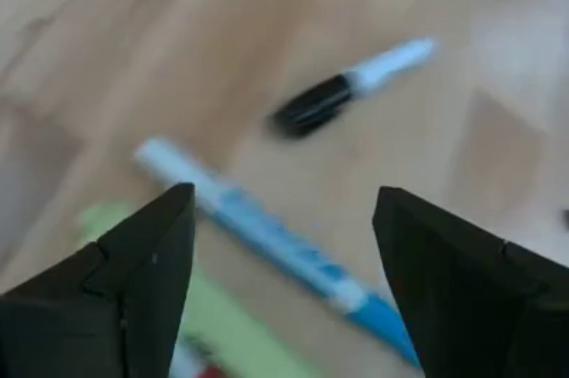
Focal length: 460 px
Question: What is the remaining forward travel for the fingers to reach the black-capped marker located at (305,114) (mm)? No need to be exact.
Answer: 61 millimeters.

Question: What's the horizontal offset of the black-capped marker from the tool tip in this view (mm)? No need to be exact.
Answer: Right by 11 millimeters.

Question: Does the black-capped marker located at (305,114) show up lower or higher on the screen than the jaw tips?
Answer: Higher.

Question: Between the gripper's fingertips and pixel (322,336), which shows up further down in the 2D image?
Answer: Pixel (322,336).

